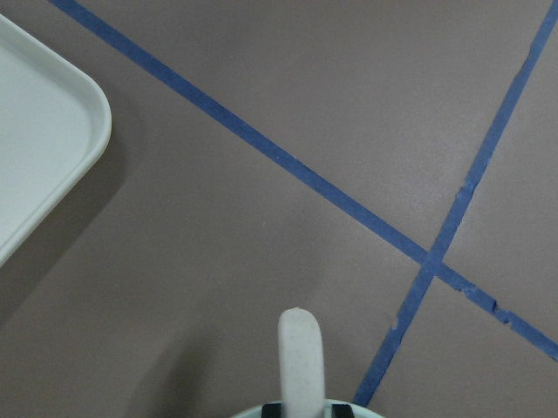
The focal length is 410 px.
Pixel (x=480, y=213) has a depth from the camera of 26.1 cm.
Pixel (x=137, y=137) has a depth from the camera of 22.7 cm.
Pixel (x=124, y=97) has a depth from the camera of 23.0 cm.
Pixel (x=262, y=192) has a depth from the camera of 23.4 cm.
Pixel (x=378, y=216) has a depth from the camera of 24.6 cm.
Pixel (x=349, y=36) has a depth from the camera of 27.3 cm.
